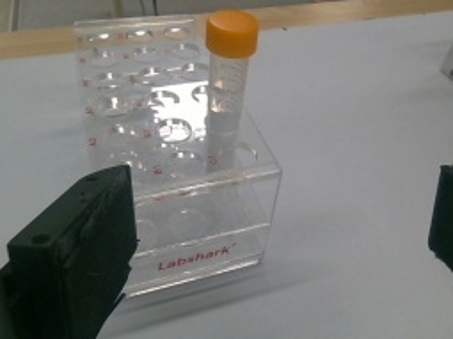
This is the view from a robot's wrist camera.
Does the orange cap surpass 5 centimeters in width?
no
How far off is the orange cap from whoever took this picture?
The orange cap is at a depth of 14.8 centimeters.
